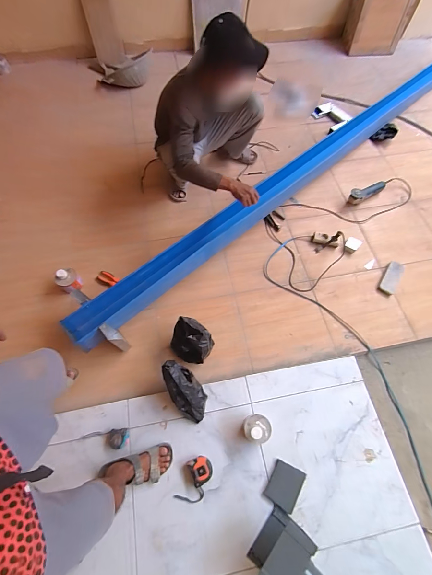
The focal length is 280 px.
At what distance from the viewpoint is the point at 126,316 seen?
3.933 feet

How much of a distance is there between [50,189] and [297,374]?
175.7cm

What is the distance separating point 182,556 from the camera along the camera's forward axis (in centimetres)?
93.2

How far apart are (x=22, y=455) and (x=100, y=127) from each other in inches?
79.73

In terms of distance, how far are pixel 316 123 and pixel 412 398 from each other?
1.644 meters

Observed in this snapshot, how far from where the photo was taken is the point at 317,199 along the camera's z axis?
1.591 metres

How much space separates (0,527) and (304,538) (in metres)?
0.901

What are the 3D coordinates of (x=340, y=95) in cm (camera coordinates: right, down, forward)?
(80.3, -124.4, 181.9)

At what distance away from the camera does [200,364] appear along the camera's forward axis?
1.211 meters

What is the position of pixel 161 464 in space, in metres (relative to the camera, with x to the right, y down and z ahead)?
(-0.200, 0.648, 1.030)

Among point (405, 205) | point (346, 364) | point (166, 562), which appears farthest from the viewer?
point (405, 205)

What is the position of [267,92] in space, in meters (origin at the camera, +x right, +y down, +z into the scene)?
(0.373, -1.424, 2.052)

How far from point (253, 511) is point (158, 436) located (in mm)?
422

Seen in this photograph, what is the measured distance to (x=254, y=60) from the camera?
44.95 inches

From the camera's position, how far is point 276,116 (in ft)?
6.042

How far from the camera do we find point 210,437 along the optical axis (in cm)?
108.3

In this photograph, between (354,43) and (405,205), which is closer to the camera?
(405,205)

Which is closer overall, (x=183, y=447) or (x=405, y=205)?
(x=183, y=447)

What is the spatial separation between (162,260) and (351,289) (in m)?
0.917

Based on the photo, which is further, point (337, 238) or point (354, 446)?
point (337, 238)

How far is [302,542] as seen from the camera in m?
0.876

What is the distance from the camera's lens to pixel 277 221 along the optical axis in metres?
1.523

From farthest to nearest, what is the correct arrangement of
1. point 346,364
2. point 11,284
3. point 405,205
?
point 405,205 → point 11,284 → point 346,364
